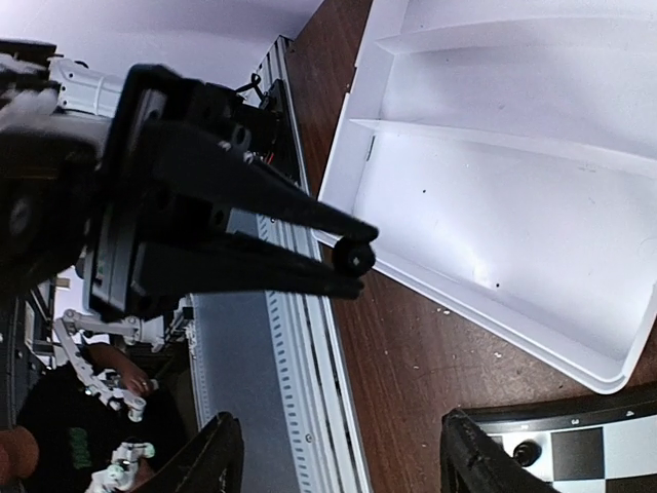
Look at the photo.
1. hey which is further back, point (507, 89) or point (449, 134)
point (449, 134)
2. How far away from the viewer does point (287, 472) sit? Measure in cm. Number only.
37.6
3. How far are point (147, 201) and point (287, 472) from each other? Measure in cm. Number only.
40.9
